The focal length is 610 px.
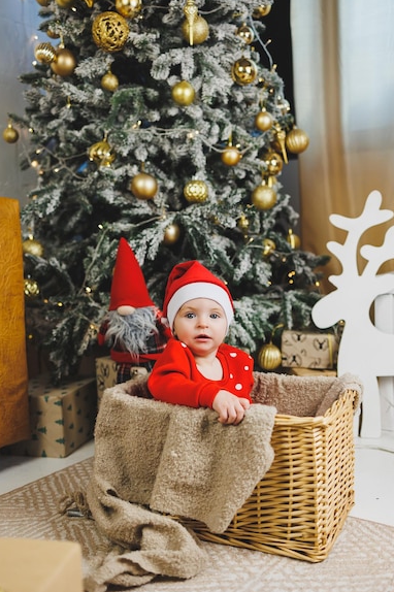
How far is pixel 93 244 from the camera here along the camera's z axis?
2.04 metres

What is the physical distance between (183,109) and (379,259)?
76 cm

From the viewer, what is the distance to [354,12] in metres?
2.30

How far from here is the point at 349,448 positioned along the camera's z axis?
1347mm

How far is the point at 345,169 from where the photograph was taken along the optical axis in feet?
7.81

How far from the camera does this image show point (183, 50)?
6.15 feet

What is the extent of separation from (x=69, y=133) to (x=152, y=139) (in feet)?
0.92

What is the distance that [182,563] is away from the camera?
108 cm

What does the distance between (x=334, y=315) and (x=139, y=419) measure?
87cm

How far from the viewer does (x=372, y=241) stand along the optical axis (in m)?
2.32

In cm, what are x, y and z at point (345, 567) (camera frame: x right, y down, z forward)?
(27, 50, 112)

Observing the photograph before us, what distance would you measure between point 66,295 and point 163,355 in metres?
0.76

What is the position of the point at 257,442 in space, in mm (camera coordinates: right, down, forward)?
(106, 259, 1077)

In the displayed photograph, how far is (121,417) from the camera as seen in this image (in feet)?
4.14

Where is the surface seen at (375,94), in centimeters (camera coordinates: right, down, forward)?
(67, -75, 231)

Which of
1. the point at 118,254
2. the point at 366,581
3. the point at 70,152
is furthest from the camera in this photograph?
the point at 70,152

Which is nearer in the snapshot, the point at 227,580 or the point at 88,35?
the point at 227,580

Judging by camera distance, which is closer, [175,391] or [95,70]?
[175,391]

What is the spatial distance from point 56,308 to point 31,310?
0.10 m

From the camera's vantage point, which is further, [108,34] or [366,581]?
[108,34]

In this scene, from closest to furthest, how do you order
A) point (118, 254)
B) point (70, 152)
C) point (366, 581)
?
point (366, 581), point (118, 254), point (70, 152)

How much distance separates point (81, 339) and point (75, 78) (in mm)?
893

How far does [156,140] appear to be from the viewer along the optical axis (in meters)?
1.92
